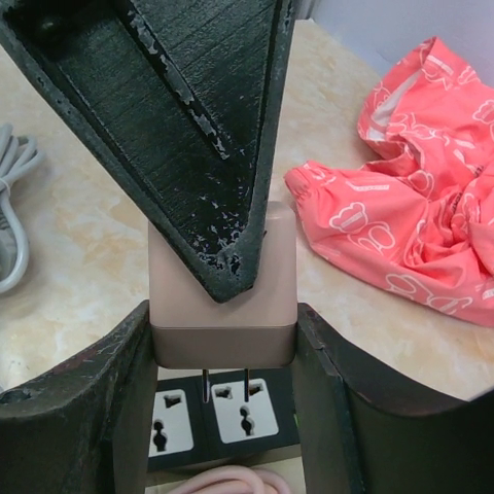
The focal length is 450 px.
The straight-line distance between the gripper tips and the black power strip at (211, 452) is 0.124 m.
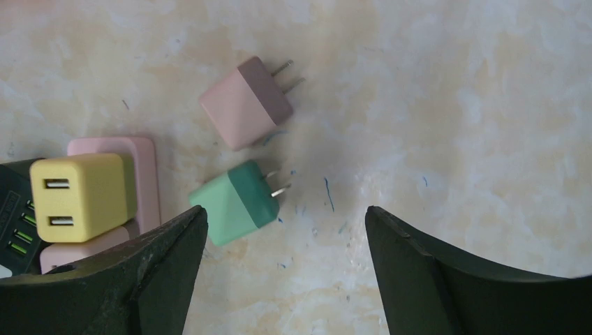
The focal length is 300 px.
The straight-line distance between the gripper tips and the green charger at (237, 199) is 0.048 m.
